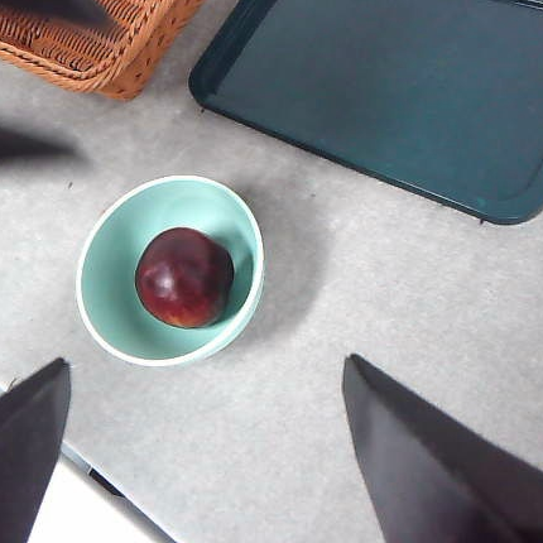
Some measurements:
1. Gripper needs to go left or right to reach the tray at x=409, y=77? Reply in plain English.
The tray at x=409, y=77 is positioned to the gripper's right.
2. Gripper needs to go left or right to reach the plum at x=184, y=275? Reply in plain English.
The plum at x=184, y=275 is positioned to the gripper's left.
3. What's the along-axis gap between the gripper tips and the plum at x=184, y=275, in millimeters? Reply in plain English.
Measured along the approach axis, the fingertips are short of the plum at x=184, y=275 by 197 millimeters.
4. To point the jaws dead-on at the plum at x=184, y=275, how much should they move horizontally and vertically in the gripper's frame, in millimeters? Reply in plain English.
To center the plum at x=184, y=275 on the tool axis, the gripper moves 12 millimeters to the left and 68 millimeters down.
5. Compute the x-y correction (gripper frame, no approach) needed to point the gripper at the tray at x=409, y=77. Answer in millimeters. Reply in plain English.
In the gripper frame, pointing the fingers straight at the tray at x=409, y=77 calls for a shift of 140 millimeters to the right and 33 millimeters up.
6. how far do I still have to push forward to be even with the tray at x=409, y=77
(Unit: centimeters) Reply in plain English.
The remaining forward travel before the fingers are even with the tray at x=409, y=77 is 29.8 centimeters.
